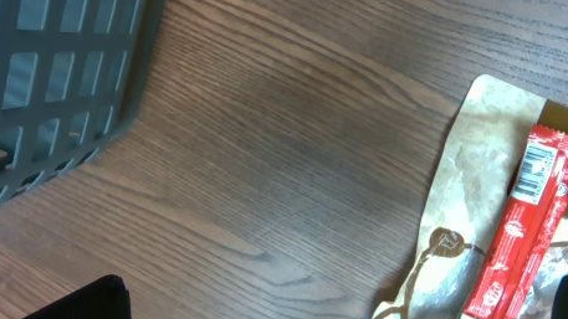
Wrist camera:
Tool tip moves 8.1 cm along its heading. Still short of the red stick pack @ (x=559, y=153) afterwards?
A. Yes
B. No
A
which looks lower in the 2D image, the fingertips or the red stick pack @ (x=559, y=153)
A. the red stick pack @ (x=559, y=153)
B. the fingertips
B
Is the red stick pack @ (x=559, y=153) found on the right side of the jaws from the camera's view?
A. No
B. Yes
B
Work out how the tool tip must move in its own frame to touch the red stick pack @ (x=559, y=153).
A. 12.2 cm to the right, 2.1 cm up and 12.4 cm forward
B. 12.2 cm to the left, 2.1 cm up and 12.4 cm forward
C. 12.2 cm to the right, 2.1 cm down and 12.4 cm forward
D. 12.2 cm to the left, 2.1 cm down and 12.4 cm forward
C
